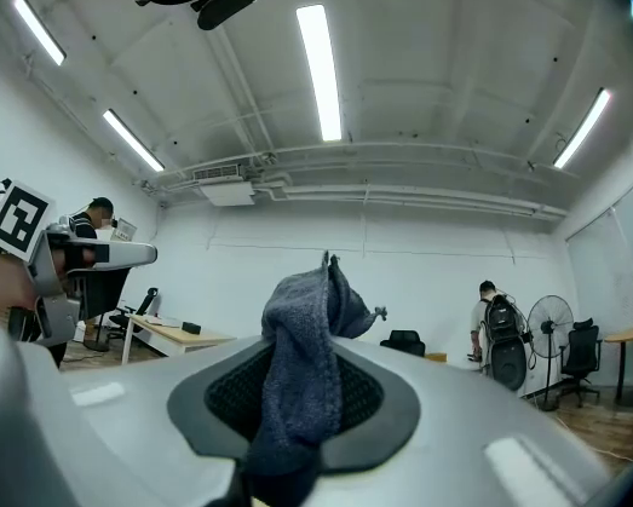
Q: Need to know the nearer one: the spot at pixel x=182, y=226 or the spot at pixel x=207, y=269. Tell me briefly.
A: Pretty sure it's the spot at pixel x=207, y=269.
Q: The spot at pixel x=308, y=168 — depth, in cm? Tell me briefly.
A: About 244 cm.
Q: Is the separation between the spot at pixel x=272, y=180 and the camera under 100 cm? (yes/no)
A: No.
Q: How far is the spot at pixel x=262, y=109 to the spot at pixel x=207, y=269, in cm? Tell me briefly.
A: 255 cm or so.
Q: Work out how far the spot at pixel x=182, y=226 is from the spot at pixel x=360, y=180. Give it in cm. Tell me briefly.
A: It comes to 348 cm.
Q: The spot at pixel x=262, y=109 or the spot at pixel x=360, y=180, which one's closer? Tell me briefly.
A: The nearer one is the spot at pixel x=262, y=109.
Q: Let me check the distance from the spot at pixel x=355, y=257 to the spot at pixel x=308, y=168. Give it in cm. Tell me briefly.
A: It comes to 140 cm.
